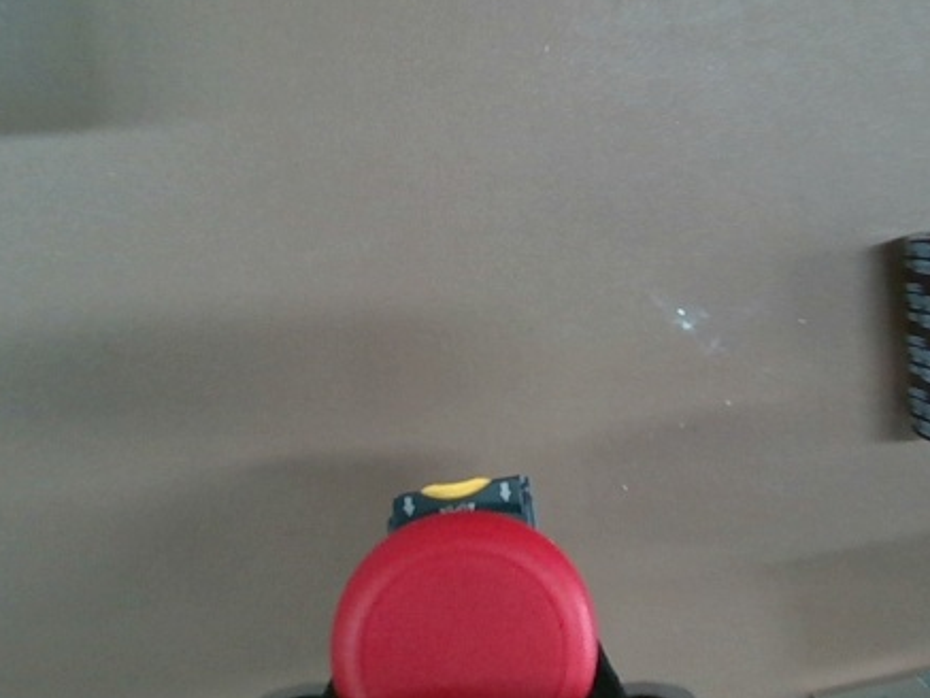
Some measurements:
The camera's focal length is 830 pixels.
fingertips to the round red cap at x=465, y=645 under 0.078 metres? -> Yep.
